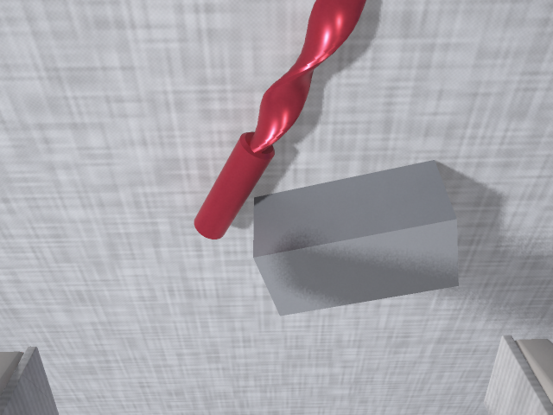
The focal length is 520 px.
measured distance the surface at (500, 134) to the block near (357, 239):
5.6 centimeters.
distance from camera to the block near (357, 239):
15.0 centimeters.
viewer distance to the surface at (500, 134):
15.8 centimeters.
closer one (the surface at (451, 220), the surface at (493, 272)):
The surface at (451, 220).
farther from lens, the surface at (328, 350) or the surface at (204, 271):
The surface at (328, 350).
